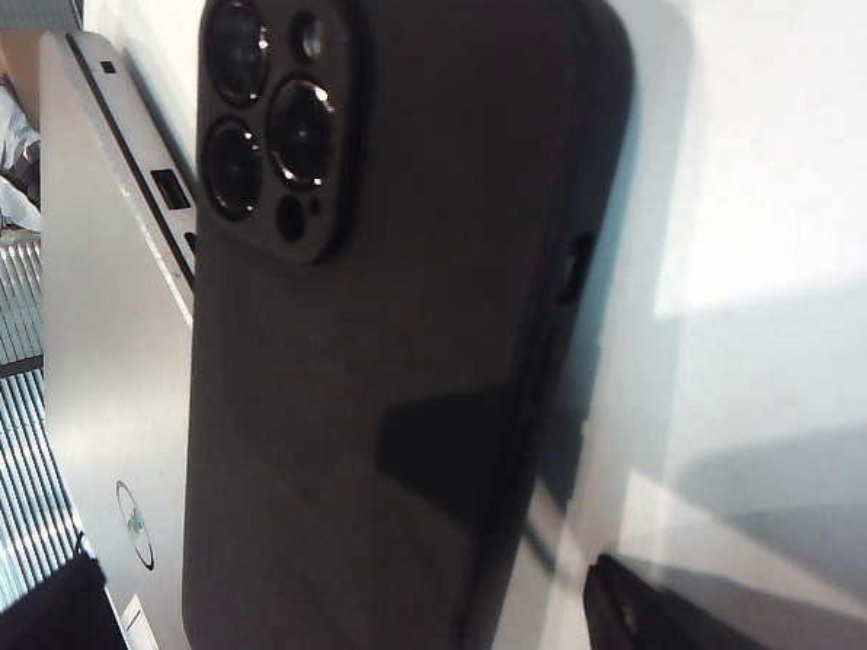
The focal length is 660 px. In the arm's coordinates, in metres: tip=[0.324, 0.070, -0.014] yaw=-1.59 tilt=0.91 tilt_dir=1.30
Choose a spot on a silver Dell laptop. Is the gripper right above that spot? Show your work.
Silver Dell laptop: pixel (118, 204)
Where the gripper would land: (424, 540)
Offset right in the image: about -0.125 m
Offset up in the image: about 0.036 m
Image right, in the arm's axes = (cos(yaw), sin(yaw)) = (cos(-1.59), sin(-1.59)) = (-0.019, -1.000)
Image up, in the arm's axes = (-sin(yaw), cos(yaw)) = (1.000, -0.019)
Move = offset right * image right + offset up * image up = -0.125 * (-0.019, -1.000) + 0.036 * (1.000, -0.019) = (0.038, 0.124) m
Target = tip + move = (0.324, 0.070) + (0.038, 0.124) = (0.362, 0.194) m
Length of the move = sqrt(0.038^2 + 0.124^2) = 0.130 m
Lined up (within 0.02 m)? 0.130 >= 0.02, so no
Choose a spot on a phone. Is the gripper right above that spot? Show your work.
Phone: pixel (409, 135)
Where the gripper would land: (424, 540)
Offset right in the image: about -0.008 m
Offset up in the image: about 0.061 m
Image right, in the arm's axes = (cos(yaw), sin(yaw)) = (cos(-1.59), sin(-1.59)) = (-0.019, -1.000)
Image up, in the arm's axes = (-sin(yaw), cos(yaw)) = (1.000, -0.019)
Move = offset right * image right + offset up * image up = -0.008 * (-0.019, -1.000) + 0.061 * (1.000, -0.019) = (0.061, 0.007) m
Target = tip + move = (0.324, 0.070) + (0.061, 0.007) = (0.385, 0.077) m
Length of the move = sqrt(0.061^2 + 0.007^2) = 0.061 m
Lined up (within 0.02 m)? 0.061 >= 0.02, so no
